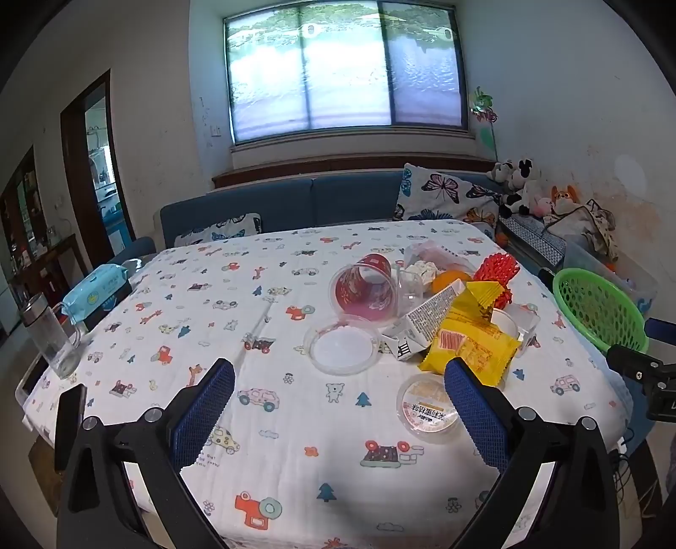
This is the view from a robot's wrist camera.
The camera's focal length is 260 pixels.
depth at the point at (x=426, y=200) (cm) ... 123.0
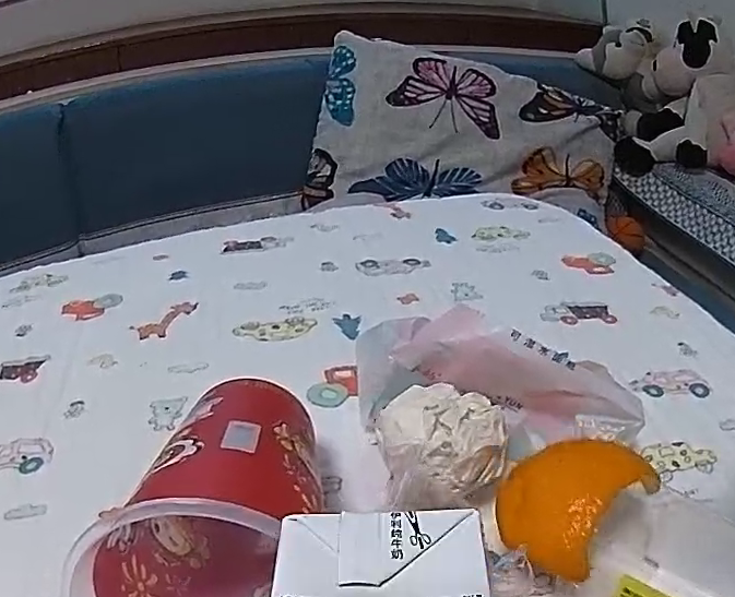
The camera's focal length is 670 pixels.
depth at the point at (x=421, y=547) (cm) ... 11.8
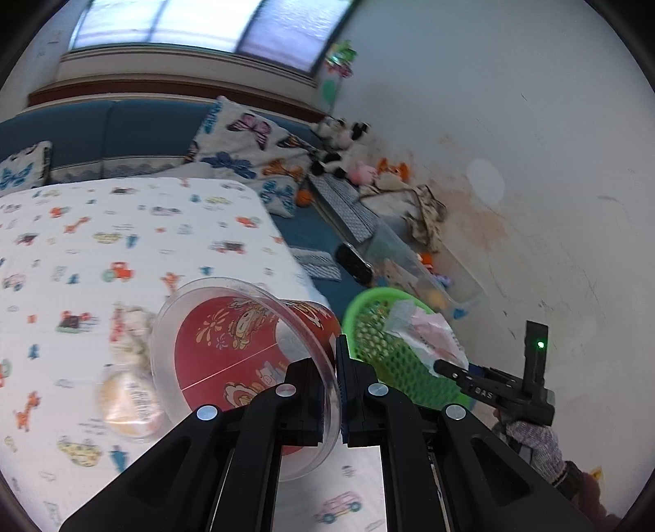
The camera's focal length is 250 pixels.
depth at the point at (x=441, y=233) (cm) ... 98.7
